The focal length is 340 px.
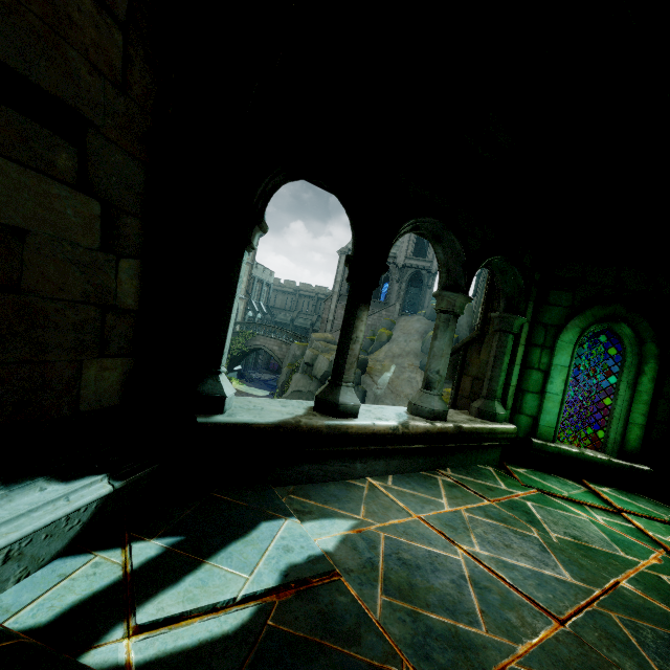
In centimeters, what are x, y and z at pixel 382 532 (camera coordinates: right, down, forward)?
(36, 149, 254)

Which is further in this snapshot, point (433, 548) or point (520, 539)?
point (520, 539)

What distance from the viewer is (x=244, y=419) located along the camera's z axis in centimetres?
254

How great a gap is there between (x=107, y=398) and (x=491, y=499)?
3.65 m

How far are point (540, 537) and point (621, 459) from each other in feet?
9.07

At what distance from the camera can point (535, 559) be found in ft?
8.48

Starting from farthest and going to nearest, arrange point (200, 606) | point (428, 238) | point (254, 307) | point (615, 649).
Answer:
1. point (254, 307)
2. point (428, 238)
3. point (615, 649)
4. point (200, 606)

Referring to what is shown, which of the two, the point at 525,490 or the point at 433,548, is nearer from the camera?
the point at 433,548

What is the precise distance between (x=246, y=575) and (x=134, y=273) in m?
1.99

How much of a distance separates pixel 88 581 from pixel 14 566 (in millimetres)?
309

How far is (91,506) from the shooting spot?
1.82 metres

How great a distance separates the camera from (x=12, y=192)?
5.06ft

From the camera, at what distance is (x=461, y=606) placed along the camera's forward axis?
1951mm

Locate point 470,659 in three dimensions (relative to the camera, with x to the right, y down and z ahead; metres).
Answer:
(0.66, 1.57, 1.62)

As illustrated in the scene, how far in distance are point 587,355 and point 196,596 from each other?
1480 cm

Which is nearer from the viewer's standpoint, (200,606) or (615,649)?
(200,606)

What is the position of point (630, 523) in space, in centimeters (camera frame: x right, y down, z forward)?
(330, 211, 373)

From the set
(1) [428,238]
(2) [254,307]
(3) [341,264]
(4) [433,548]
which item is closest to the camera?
(4) [433,548]

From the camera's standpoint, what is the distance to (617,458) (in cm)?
466

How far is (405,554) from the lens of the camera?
233 cm

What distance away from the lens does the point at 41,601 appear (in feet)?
4.77

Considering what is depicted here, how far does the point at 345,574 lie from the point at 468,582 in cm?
83

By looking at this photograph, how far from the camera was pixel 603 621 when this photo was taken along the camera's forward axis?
209cm
